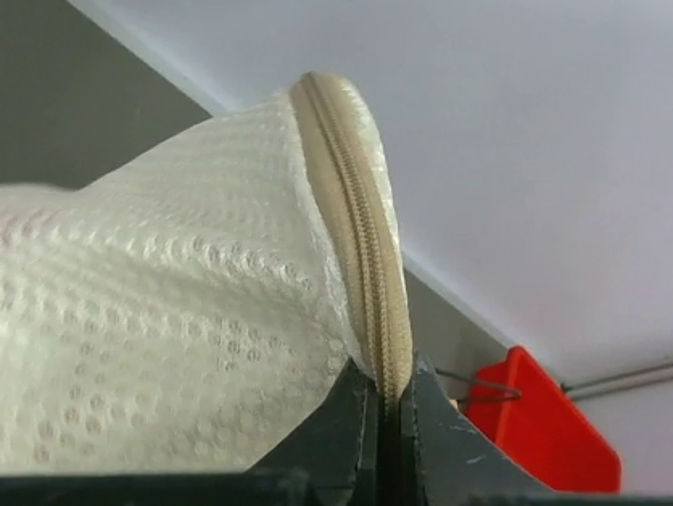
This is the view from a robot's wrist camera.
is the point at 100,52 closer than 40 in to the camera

Yep.

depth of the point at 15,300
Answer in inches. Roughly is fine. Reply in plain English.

8 in from the camera.

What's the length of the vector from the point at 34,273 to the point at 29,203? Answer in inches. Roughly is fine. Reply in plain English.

About 1 in, straight-line.

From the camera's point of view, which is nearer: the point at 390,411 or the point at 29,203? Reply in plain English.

The point at 390,411 is nearer.

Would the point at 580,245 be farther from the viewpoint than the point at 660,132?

Yep.

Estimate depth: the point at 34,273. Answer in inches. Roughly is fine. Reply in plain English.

Depth: 8 in.

